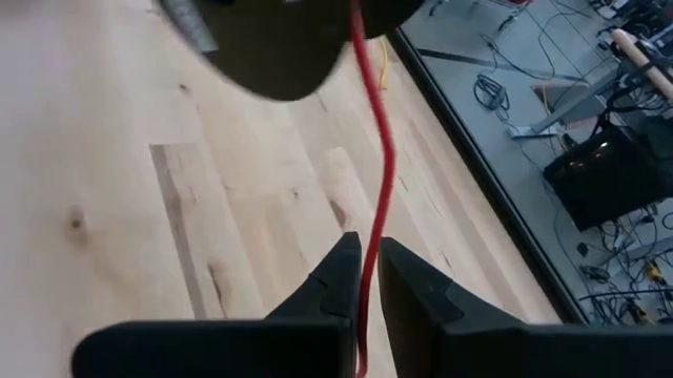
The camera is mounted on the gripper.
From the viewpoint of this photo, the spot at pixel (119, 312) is 0.194 metres away.
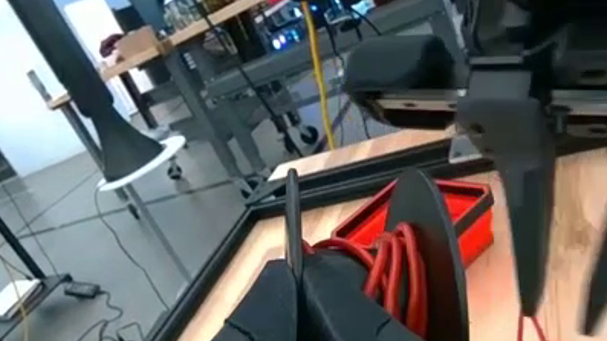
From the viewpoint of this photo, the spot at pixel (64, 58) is 1.735 metres away.
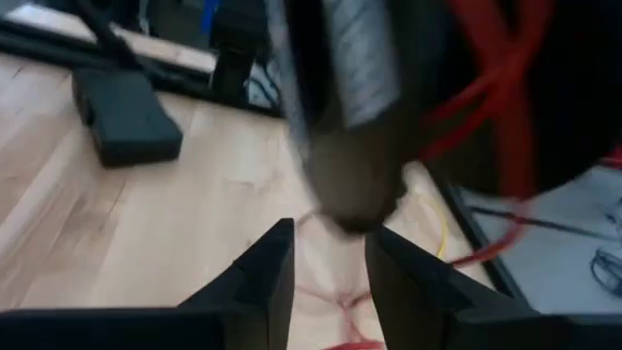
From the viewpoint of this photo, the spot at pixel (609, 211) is 2.841 metres away.
